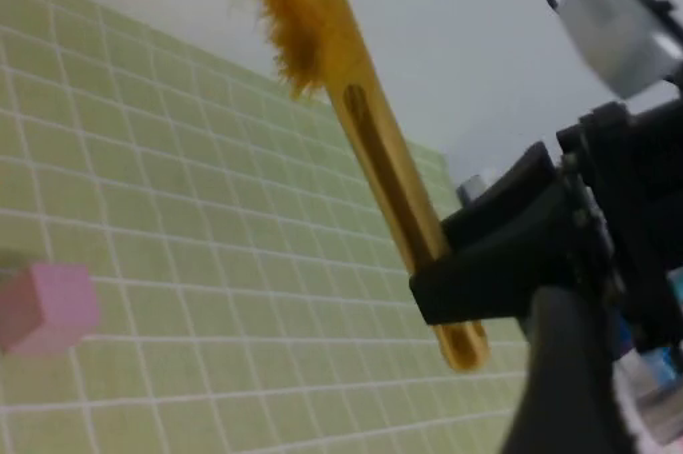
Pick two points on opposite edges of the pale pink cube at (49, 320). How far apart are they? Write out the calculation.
Physical span ≈ 4.9 cm
Endpoints: (49, 263), (49, 354)
Apparent span = 354 - 263 = 91 px
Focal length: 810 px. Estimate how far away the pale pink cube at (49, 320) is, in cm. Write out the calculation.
Depth = focal length × physical span / apparent span = 810 × 4.9 / 91 = 43.6 cm
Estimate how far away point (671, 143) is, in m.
0.290
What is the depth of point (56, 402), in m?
0.424
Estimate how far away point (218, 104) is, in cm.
72.5
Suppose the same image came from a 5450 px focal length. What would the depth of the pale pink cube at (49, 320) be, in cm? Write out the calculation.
Depth = focal length × physical span / apparent span = 5450 × 4.9 / 91 = 293.5 cm
